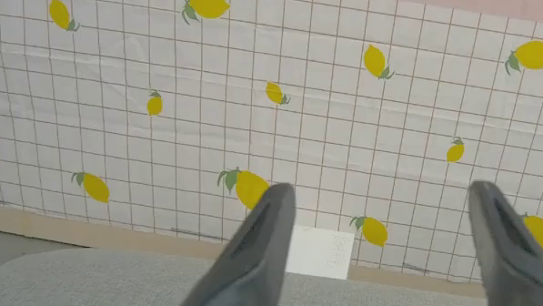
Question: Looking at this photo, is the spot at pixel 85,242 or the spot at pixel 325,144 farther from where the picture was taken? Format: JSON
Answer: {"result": "spot at pixel 85,242"}

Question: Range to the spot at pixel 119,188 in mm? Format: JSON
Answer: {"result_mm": 1034}

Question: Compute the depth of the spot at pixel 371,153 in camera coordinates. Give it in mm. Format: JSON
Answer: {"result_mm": 867}

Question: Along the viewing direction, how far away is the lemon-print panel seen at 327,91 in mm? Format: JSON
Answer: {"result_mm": 850}

